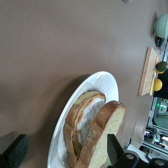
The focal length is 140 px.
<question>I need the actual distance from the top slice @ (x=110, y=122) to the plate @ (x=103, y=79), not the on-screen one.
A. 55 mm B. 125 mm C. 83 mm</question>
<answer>C. 83 mm</answer>
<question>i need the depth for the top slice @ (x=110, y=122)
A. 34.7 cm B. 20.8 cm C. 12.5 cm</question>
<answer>B. 20.8 cm</answer>
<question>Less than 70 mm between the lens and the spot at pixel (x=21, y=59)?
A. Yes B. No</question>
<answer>B. No</answer>
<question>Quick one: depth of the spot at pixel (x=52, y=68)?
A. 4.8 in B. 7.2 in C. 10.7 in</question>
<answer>B. 7.2 in</answer>
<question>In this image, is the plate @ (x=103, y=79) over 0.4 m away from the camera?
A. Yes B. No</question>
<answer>B. No</answer>
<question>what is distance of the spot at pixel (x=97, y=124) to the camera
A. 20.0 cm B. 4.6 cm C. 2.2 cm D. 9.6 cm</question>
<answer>A. 20.0 cm</answer>
